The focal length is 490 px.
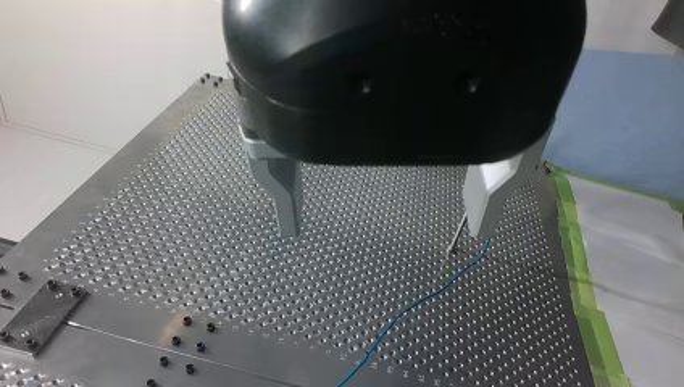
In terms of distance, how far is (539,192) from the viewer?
3.326 feet

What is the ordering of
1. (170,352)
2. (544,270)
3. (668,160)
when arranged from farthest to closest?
(668,160), (544,270), (170,352)

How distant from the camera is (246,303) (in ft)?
2.113

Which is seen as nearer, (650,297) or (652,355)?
(652,355)

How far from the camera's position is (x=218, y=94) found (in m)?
1.078

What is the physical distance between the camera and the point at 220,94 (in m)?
1.081

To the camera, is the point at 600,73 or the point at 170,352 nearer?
the point at 170,352

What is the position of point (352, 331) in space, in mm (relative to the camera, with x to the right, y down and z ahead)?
(6, 161, 642)

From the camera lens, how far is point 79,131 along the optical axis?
191.0cm

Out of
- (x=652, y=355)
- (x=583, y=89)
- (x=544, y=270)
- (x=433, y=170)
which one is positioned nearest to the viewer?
(x=652, y=355)

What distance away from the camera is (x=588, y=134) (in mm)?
1278

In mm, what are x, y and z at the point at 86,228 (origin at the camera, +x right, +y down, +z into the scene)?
(-368, 27, 693)

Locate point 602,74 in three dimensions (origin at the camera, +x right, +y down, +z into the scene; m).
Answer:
(0.707, -0.372, 1.366)

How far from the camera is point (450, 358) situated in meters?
0.638

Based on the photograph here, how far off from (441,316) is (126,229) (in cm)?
46.6

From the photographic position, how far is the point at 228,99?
3.510 ft

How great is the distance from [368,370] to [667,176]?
1.000m

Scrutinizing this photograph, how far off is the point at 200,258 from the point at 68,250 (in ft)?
0.556

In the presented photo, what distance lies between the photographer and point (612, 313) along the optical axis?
2.528 feet

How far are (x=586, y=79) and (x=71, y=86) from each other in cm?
172.4

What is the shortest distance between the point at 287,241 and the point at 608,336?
0.499 m

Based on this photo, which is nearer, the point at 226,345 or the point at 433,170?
the point at 226,345

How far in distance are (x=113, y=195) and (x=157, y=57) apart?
1066mm
